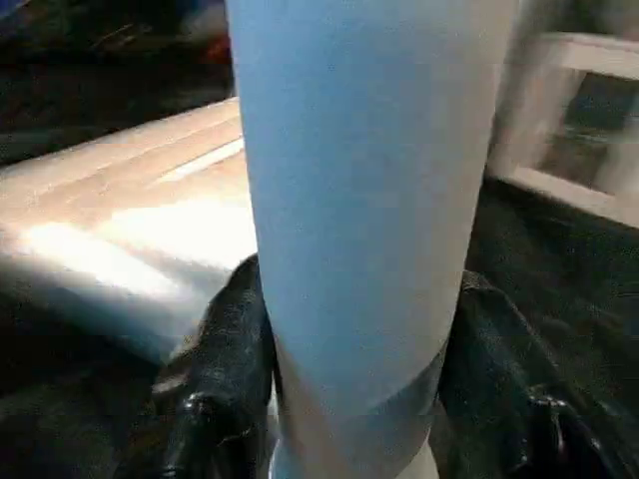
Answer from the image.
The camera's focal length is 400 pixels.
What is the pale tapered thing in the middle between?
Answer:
It is between the two dark, shiny fingers of the gripper.
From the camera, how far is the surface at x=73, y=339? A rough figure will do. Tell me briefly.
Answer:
About 24 centimeters from the camera.
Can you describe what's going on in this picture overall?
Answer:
A pale, tapered object fills the middle of the view, with dark, shiny gripper fingers on either side of it. Behind it, a brightly lit pale surface is on the left and a blurry white frame is on the right. The rest of the background is dark and hard to make out.
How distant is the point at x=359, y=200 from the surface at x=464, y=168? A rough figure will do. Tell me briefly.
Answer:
~2 centimeters
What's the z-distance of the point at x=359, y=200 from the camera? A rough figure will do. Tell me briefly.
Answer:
The camera is 6 centimeters from the point at x=359, y=200.
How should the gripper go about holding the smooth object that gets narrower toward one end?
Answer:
Grip it firmly and evenly from both sides, since its smooth, sloping sides could let it slip.
